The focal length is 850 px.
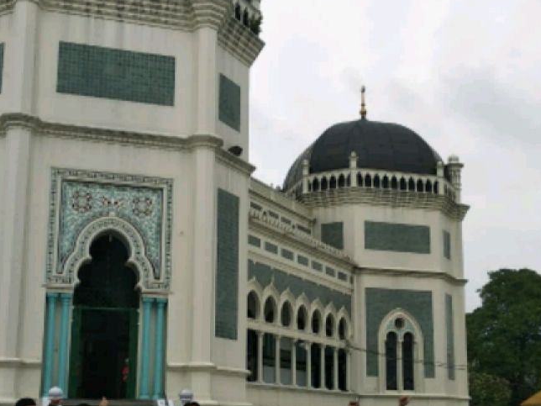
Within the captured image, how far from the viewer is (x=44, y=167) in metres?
19.7

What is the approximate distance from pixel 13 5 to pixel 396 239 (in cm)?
1871

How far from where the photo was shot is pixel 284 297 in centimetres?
2838

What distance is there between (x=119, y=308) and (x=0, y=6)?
25.7 ft

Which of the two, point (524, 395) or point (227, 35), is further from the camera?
point (524, 395)

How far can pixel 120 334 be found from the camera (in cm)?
2024

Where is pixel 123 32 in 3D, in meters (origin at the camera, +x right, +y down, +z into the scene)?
(-3.57, -4.15, 20.93)

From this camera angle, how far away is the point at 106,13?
20862 mm

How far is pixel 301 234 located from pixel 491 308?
74.4 feet

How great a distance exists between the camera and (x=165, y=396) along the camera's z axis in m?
19.2

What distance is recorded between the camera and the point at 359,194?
3418cm

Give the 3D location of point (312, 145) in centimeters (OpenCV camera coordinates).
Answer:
(184, -247, 3724)

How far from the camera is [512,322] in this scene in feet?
154

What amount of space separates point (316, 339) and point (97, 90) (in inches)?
530

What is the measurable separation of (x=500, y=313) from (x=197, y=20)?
1272 inches

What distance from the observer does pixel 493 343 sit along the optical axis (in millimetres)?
47200

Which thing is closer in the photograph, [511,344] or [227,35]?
[227,35]

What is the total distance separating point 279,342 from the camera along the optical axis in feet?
92.5

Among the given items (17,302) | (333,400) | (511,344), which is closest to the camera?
(17,302)

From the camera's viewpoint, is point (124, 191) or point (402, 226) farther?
point (402, 226)

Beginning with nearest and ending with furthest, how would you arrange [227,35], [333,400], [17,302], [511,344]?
[17,302] < [227,35] < [333,400] < [511,344]

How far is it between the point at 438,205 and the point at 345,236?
4.13 meters

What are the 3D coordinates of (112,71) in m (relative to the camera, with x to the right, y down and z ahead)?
(-3.80, -3.16, 20.72)
